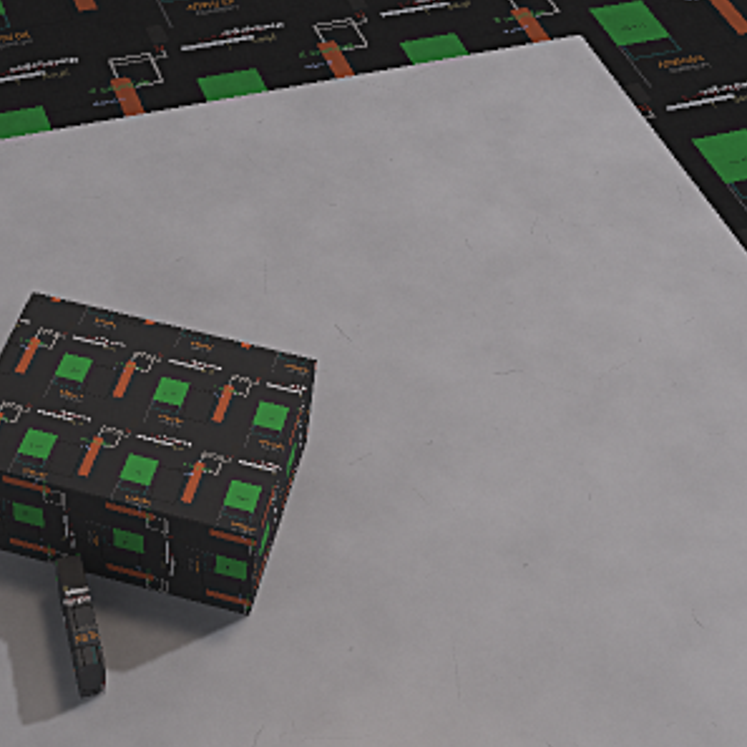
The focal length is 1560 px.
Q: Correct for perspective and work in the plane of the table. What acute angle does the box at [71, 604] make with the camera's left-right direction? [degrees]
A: 73
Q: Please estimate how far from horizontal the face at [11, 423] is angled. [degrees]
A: 0
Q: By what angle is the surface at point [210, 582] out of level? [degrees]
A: 90
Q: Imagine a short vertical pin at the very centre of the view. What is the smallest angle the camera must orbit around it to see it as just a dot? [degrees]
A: 42
